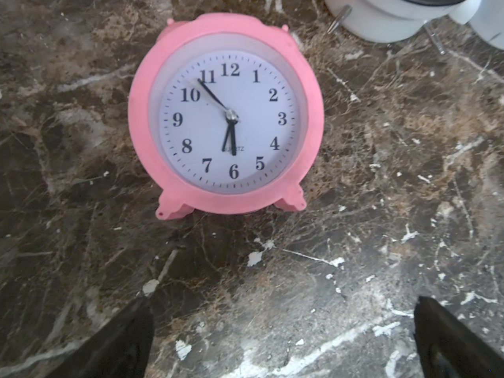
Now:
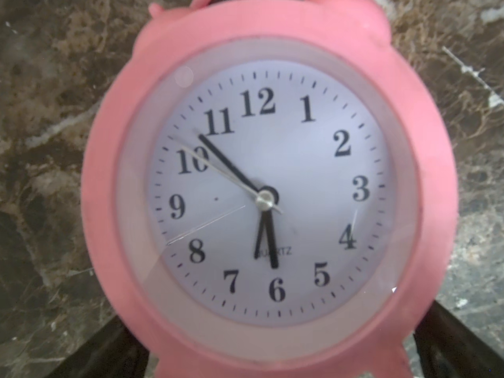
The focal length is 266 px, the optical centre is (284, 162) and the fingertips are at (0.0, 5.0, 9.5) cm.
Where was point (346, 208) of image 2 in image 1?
[274, 128]
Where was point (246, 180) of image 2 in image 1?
[223, 105]
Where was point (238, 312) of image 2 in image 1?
[209, 184]
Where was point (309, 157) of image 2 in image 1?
[255, 99]
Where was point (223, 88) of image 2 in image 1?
[211, 60]
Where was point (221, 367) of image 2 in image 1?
[202, 194]
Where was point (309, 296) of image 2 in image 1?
[252, 175]
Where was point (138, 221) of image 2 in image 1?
[154, 124]
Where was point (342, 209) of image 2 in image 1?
[272, 128]
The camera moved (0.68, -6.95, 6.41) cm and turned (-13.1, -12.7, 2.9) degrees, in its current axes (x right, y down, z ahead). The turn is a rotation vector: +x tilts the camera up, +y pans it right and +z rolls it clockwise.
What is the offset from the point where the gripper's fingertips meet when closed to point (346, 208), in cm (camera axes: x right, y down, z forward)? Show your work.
Match in image 1: (274, 128)
Lens distortion: small
Corrected for the turn = (274, 128) rotated by (13.1, 12.7, -2.9) degrees = (331, 61)
Shift in y = 61 - 208 = -147 px
Pixels from centre = 61 - 162 = -101 px
Depth = (focal length * move down - pixels from centre * move ahead) / shift = (266 * (-6.95) - (-101) * 6.41) / (-147) = (-1848.7 - (-647.41)) / (-147) = -1201.29 / (-147) = 8.2 cm
Right of the camera = (x - centre x) * depth / focal length = (346 - 284) * 8.2 / 266 = 1.9 cm
Down from the camera = (y - centre y) * depth / focal length = (208 - 162) * 8.2 / 266 = 1.4 cm
Offset = (right, down, depth) - fingertips = (1.9, 1.4, 8.2) - (0.0, 5.0, 9.5) = (1.9, -3.6, -1.3) cm
Would closing now pinch that exact spot? no
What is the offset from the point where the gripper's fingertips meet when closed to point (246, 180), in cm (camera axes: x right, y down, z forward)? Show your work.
Match in image 1: (223, 105)
Lens distortion: small
Corrected for the turn = (223, 105) rotated by (13.1, 12.7, -2.9) degrees = (276, 41)
Shift in y = 41 - 180 = -139 px
Pixels from centre = 41 - 162 = -121 px
Depth = (focal length * move down - pixels from centre * move ahead) / shift = (266 * (-6.95) - (-121) * 6.41) / (-139) = (-1848.7 - (-775.61)) / (-139) = -1073.09 / (-139) = 7.7 cm
Right of the camera = (x - centre x) * depth / focal length = (246 - 284) * 7.7 / 266 = -1.1 cm
Down from the camera = (y - centre y) * depth / focal length = (180 - 162) * 7.7 / 266 = 0.5 cm
Offset = (right, down, depth) - fingertips = (-1.1, 0.5, 7.7) - (0.0, 5.0, 9.5) = (-1.1, -4.5, -1.8) cm
Would closing now pinch that exact spot? no
